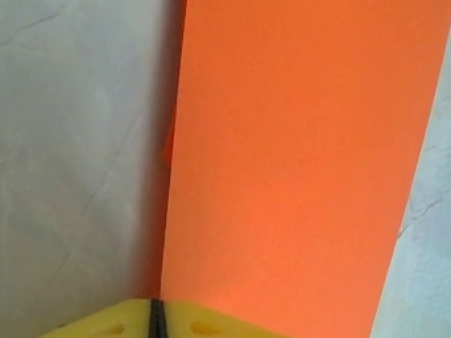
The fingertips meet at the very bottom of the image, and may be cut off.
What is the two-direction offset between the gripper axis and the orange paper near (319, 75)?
Roughly 3.5 centimeters to the right and 3.4 centimeters up.
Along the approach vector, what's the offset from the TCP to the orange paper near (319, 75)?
Estimated 3.7 centimeters.
